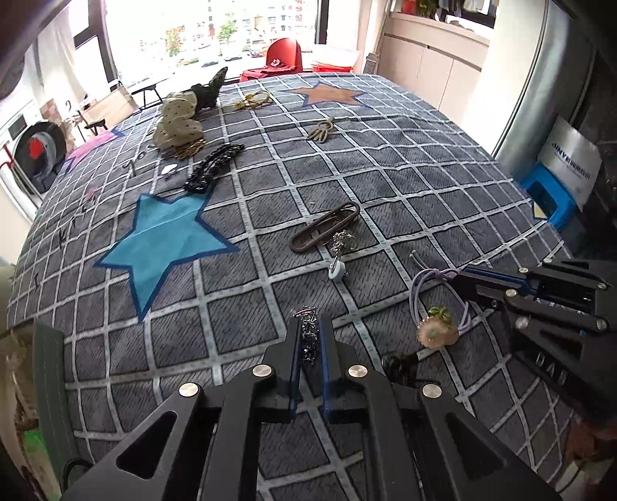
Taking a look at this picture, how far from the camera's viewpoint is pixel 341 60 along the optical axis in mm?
1282

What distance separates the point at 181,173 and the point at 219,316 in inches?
6.29

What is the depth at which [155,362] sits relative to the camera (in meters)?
0.113

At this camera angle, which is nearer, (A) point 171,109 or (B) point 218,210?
(B) point 218,210

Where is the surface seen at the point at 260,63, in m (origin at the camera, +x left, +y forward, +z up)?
(0.418, 1.425, 1.673)

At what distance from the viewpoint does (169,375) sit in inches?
4.37

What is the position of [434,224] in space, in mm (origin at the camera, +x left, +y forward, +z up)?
(-101, 176, 32)

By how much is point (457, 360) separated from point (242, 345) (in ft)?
0.430

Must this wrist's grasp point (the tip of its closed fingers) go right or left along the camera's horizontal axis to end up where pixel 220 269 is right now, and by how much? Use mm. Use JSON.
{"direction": "left", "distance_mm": 59}

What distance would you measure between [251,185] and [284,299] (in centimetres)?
10.6

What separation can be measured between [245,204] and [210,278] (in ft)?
0.218

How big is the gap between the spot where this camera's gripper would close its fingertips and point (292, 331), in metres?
0.024

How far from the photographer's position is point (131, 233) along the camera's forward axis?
0.533 feet

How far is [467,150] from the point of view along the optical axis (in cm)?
25.9

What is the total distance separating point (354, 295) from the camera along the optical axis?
0.464ft

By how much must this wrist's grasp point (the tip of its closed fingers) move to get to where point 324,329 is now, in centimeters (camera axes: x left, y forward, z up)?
(-0.7, -2.3, 0.5)

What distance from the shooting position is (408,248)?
16.1 cm

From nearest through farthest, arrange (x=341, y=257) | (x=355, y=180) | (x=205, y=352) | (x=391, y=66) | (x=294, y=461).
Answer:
(x=294, y=461) → (x=205, y=352) → (x=341, y=257) → (x=355, y=180) → (x=391, y=66)

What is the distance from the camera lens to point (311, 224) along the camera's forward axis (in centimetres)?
16.4

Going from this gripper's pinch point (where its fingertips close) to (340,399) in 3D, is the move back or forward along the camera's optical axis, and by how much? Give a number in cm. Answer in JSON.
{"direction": "back", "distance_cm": 6.1}

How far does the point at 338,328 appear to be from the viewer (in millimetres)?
132

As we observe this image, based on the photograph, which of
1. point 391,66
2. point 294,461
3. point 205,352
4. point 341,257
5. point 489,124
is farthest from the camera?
point 391,66

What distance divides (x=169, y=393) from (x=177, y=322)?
45 millimetres

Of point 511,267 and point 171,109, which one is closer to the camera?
point 511,267

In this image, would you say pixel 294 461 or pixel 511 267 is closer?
pixel 294 461

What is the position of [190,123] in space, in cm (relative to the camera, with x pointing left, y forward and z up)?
(14.4, 22.3, 16.8)

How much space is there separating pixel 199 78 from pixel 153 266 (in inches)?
83.25
